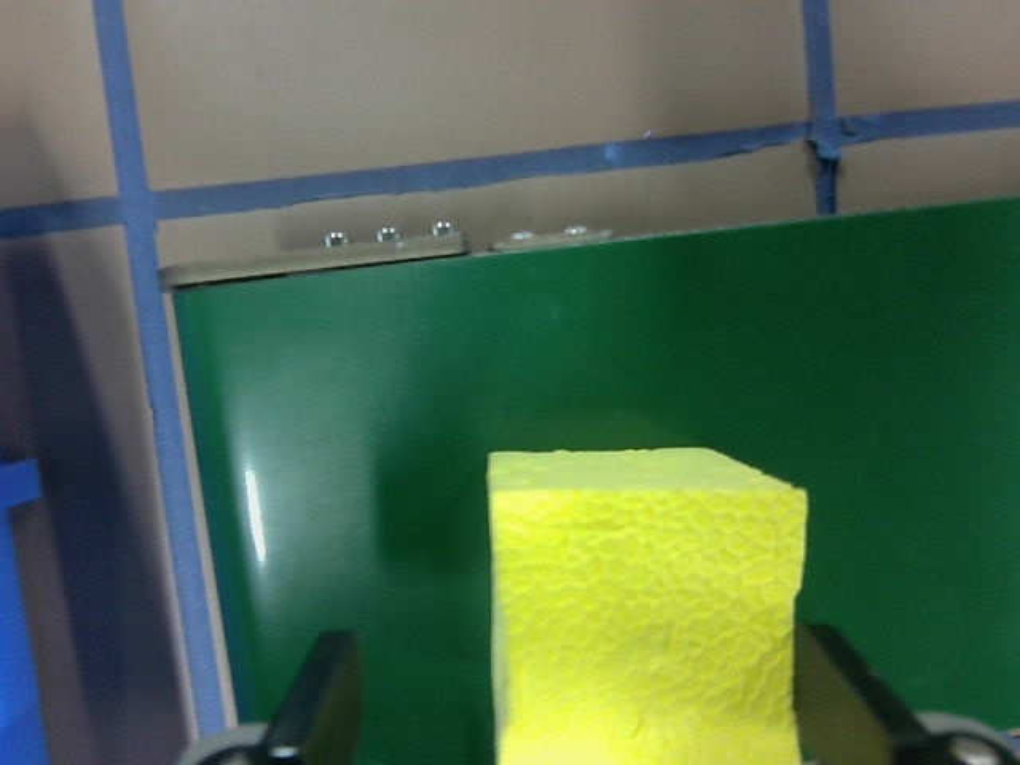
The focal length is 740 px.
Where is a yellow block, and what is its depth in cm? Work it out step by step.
Location: (644, 604)
Edges: (491, 606), (796, 606)
Apparent size = 796 − 491 = 305 px
True size ≈ 5.9 cm
Depth = focal length × true size / apparent size = 740 × 5.9 / 305 = 14.3 cm
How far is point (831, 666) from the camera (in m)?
0.125
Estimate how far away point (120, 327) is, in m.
0.256
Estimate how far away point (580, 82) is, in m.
0.258
